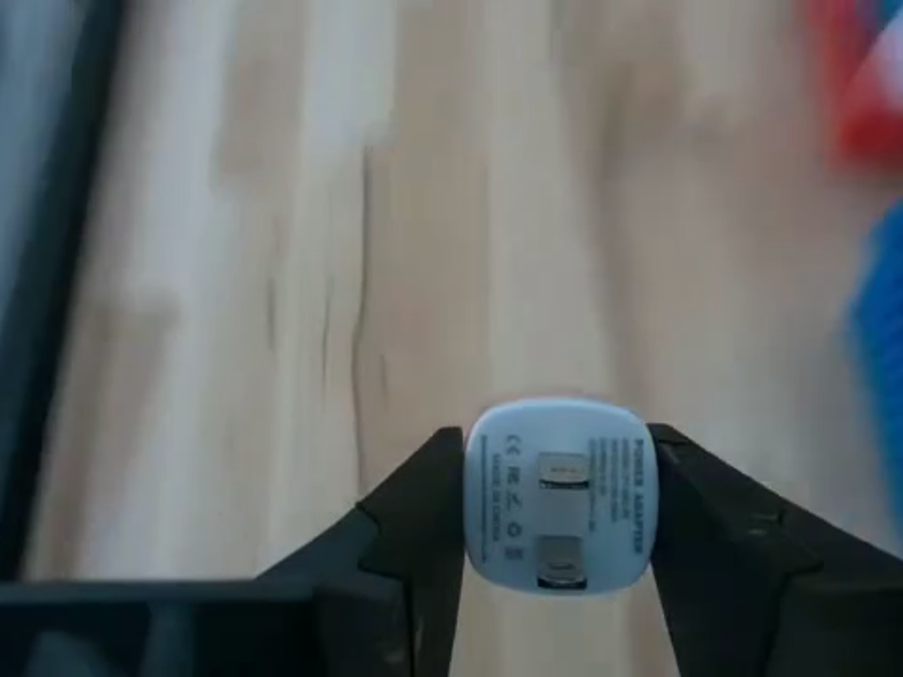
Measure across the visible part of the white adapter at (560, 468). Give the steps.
Physical size ~ 2.8 cm
Endpoints: (560, 399), (560, 593)
Size in the image = 593 - 399 = 194 px
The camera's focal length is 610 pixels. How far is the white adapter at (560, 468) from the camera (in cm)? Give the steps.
Depth = focal length * physical size / size in the image = 610 * 2.8 / 194 = 8.8 cm
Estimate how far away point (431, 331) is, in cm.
23.8
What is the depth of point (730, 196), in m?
0.240
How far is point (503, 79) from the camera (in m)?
0.267
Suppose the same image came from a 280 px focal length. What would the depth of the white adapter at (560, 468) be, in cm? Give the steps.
Depth = focal length * physical size / size in the image = 280 * 2.8 / 194 = 4.0 cm
